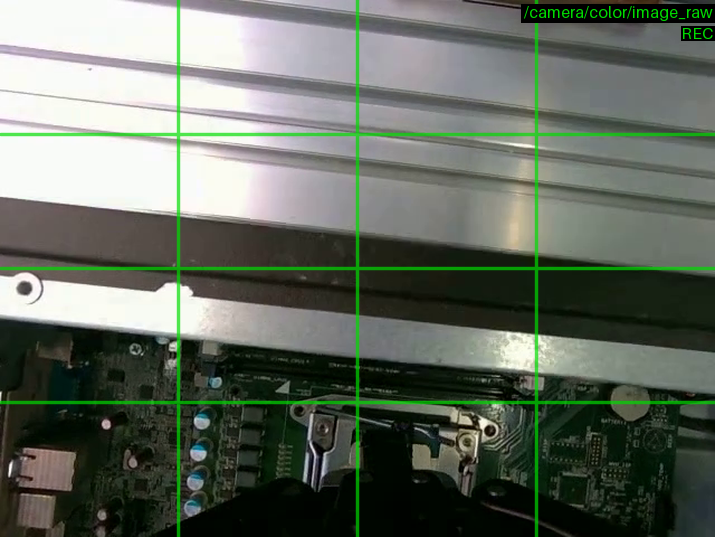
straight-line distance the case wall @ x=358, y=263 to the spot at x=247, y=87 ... 204 mm.
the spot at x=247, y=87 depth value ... 236 mm.
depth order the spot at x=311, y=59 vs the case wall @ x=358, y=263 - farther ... The spot at x=311, y=59.
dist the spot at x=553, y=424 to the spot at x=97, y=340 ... 228 mm.
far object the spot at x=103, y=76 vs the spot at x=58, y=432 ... The spot at x=103, y=76.
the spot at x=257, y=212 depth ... 242 mm.
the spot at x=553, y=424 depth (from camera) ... 221 mm.
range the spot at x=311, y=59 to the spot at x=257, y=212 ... 87 mm.
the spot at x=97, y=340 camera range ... 212 mm.
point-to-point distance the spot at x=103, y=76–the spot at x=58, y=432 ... 180 mm.
